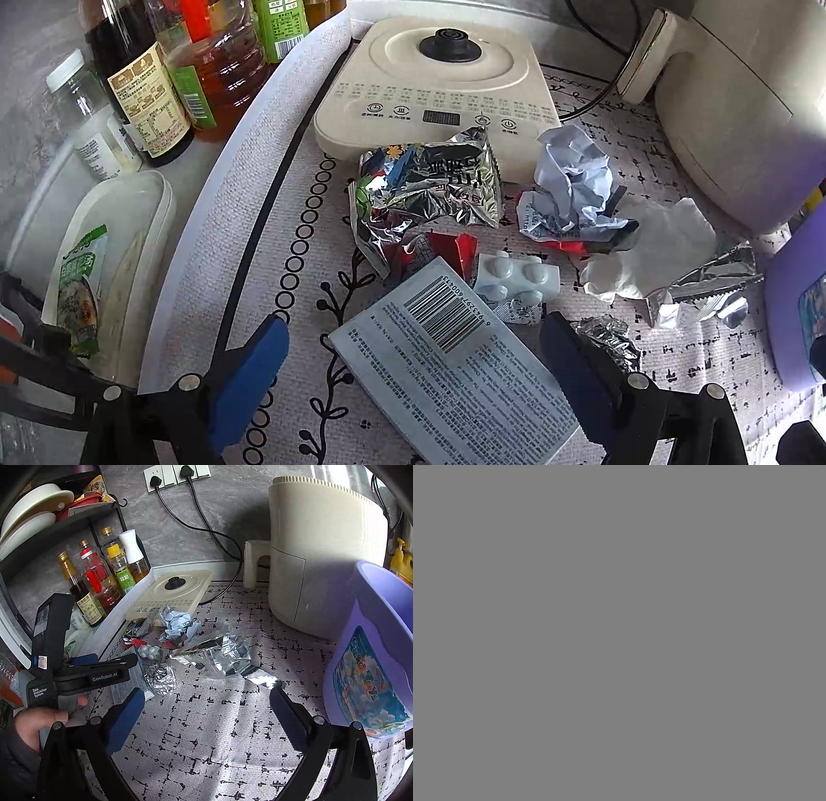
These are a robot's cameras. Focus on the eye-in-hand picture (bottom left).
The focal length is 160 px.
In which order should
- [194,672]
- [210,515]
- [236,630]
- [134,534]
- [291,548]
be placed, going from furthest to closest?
[134,534] → [210,515] → [236,630] → [194,672] → [291,548]

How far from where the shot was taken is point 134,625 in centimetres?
29.1

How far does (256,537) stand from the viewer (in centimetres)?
32.5

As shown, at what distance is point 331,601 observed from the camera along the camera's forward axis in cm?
16.9

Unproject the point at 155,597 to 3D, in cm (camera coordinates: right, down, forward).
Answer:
(-12.5, -11.1, 36.3)

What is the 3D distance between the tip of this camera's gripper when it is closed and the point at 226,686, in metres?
0.089

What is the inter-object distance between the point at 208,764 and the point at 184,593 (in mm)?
322

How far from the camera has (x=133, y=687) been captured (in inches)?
8.00

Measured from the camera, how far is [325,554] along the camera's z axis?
0.431ft

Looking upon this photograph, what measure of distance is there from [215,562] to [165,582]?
5.90 inches

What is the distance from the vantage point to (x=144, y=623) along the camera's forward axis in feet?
0.872

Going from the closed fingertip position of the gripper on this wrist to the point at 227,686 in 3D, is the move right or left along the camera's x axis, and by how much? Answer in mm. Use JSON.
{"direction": "right", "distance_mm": 27}

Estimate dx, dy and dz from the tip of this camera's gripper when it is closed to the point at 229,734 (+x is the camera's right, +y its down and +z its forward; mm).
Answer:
(26, 73, 36)

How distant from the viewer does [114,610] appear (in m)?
0.351

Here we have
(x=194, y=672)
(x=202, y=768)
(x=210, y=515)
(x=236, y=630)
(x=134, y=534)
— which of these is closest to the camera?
(x=202, y=768)

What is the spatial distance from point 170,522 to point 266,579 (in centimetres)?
31.3

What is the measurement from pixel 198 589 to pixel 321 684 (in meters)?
0.308

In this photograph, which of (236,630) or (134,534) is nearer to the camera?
(236,630)

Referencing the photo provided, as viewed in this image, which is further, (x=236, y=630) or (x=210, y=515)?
(x=210, y=515)

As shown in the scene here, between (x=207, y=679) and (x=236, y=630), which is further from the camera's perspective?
(x=236, y=630)

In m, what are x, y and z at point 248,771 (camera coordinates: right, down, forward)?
(0.048, 0.145, 0.129)

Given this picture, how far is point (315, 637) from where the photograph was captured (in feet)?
0.769

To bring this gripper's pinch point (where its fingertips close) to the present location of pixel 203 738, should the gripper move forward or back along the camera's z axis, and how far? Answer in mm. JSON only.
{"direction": "forward", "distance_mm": 37}

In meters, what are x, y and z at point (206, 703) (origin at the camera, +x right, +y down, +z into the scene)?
(-0.001, 0.081, 0.199)

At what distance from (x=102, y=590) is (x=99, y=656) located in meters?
0.168

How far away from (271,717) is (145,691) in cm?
16.8

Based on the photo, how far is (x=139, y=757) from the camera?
0.507ft
